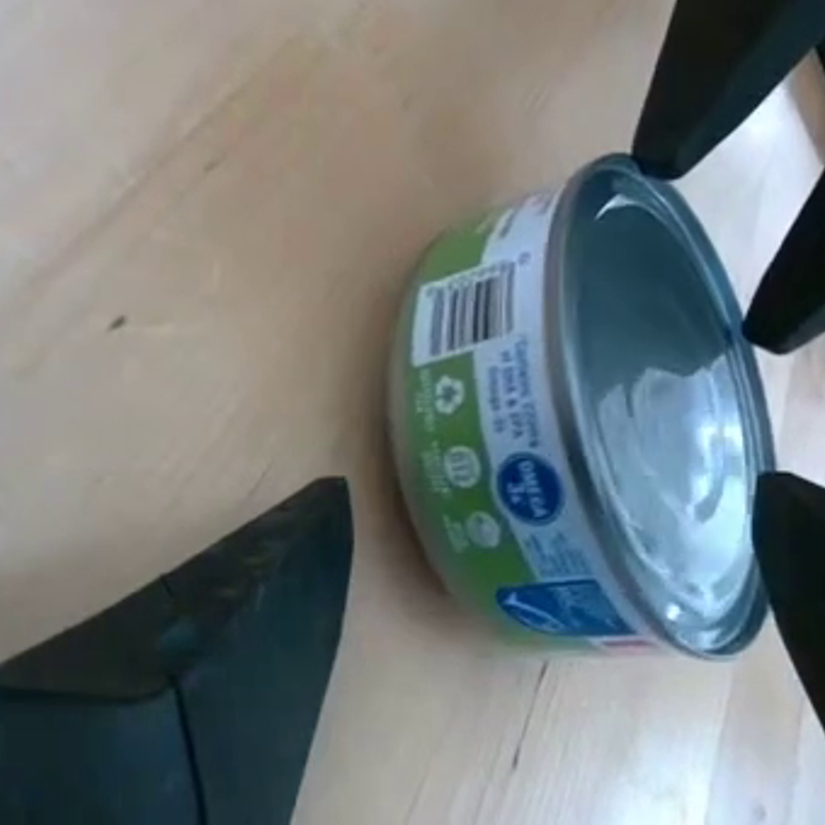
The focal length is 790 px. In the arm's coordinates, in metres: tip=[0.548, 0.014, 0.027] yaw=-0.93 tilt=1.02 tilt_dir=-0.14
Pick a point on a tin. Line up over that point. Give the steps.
Tin: at (542, 437)
Going straight down, the gripper lands at: (381, 535)
Gap right in the picture: about 0.001 m
Gap up in the picture: about 0.012 m
Picture right, in the arm's axes = (cos(yaw), sin(yaw)) = (cos(-0.93), sin(-0.93)) = (0.598, -0.802)
Picture up, in the arm's axes = (-sin(yaw), cos(yaw)) = (0.802, 0.598)
Move = gap right * picture right + gap up * picture up = 0.001 * (0.598, -0.802) + 0.012 * (0.802, 0.598) = (0.010, 0.006) m
Goal = tip + move = (0.548, 0.014) + (0.010, 0.006) = (0.558, 0.020) m
Distance to move = sqrt(0.010^2 + 0.006^2) = 0.012 m
Lined up already (within 0.02 m)? 0.012 < 0.02, so yes
